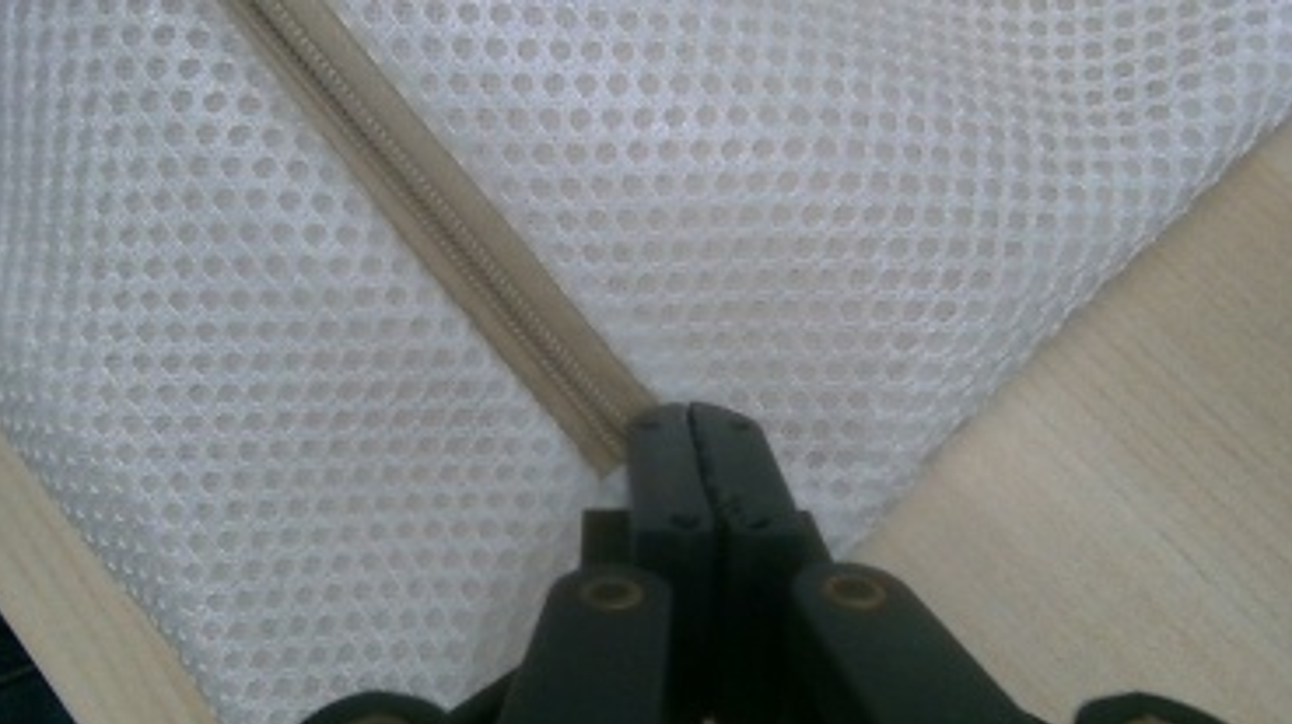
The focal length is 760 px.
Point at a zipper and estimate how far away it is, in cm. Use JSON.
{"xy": [456, 239], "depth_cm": 11.4}
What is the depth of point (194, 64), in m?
0.114
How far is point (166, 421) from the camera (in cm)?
9.9
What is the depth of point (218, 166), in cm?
11.3
